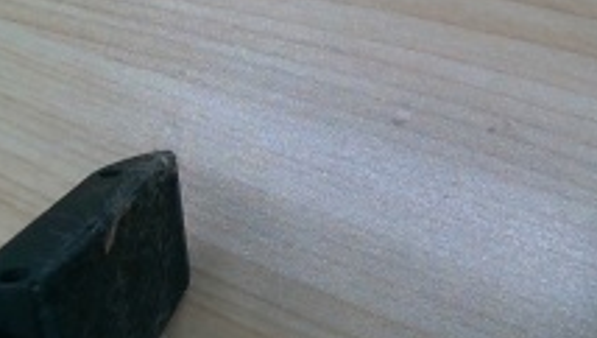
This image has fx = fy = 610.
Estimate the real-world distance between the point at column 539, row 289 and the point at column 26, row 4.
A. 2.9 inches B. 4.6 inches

B

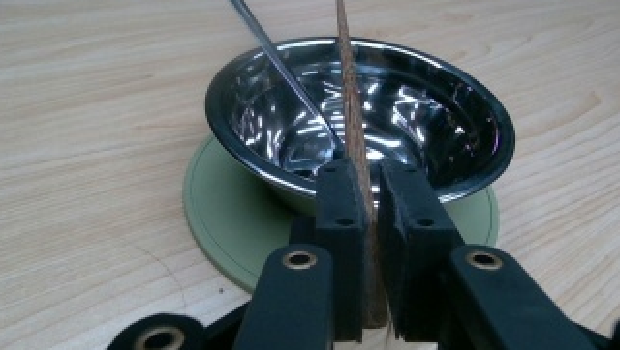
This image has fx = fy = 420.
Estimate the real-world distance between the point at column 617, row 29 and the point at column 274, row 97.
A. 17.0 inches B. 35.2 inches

A

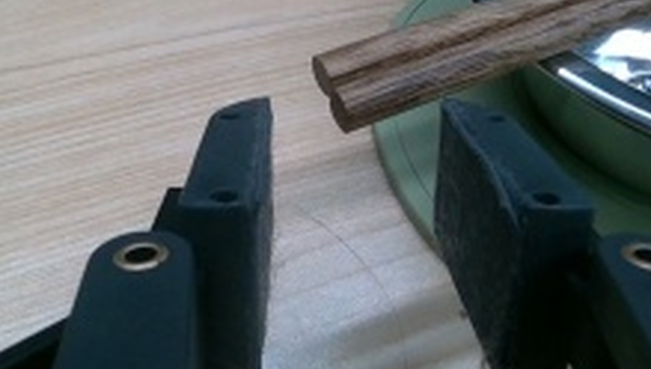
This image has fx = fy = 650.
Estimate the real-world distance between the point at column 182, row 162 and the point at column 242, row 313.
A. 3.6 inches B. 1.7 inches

A

